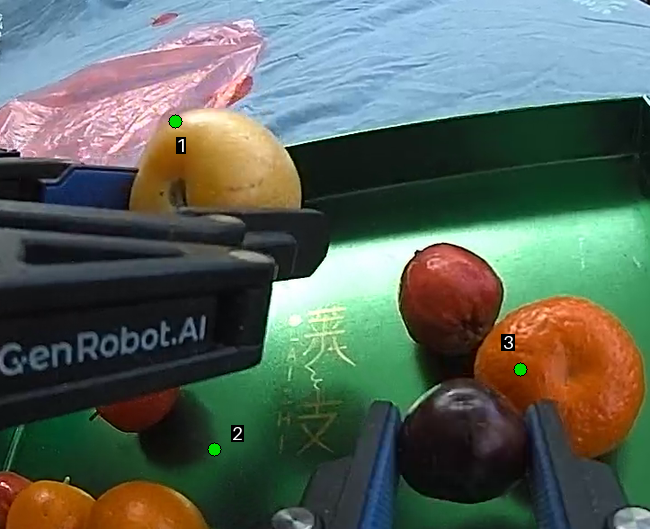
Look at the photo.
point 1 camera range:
6.0 inches.
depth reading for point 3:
5.1 inches.
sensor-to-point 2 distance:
7.1 inches.
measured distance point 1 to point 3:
4.5 inches.
